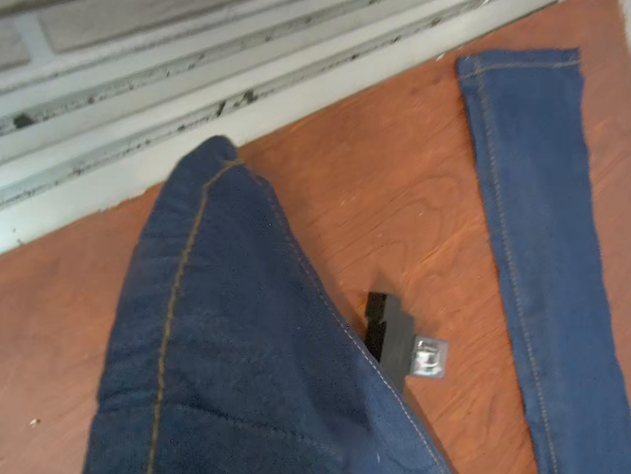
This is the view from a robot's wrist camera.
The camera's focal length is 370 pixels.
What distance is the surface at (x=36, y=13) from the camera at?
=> 19.2 cm.
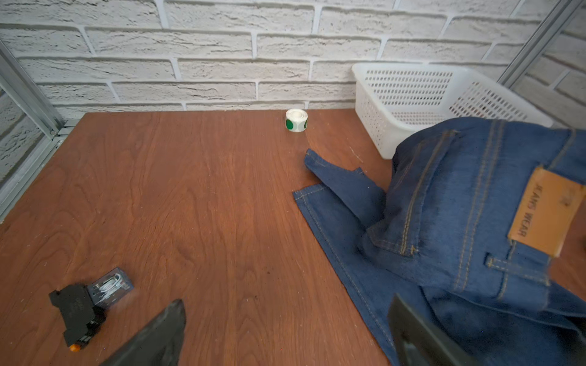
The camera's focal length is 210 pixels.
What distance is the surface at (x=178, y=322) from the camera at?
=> 8.6 cm.
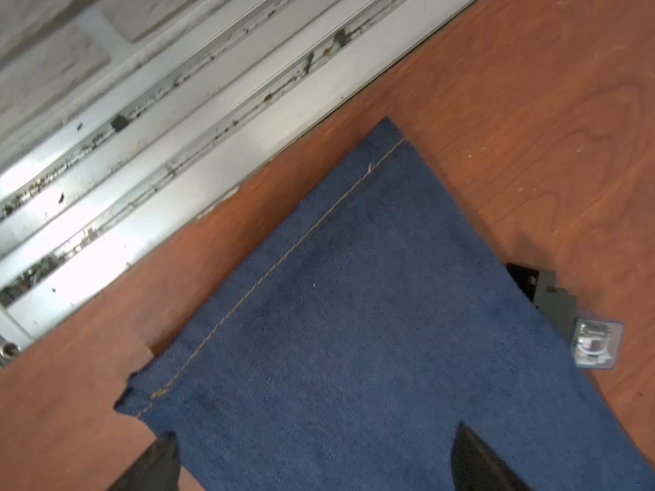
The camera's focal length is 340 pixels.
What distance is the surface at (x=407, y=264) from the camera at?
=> 18.1 cm.
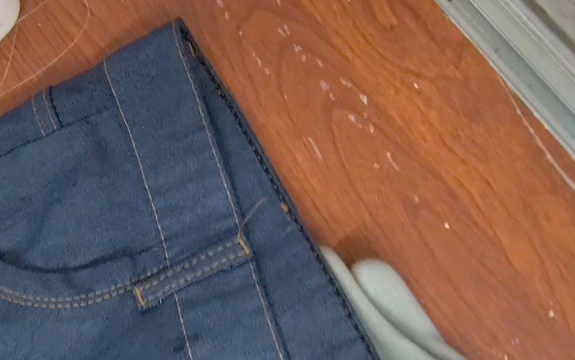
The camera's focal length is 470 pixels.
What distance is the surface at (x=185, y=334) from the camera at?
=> 20.9 cm.
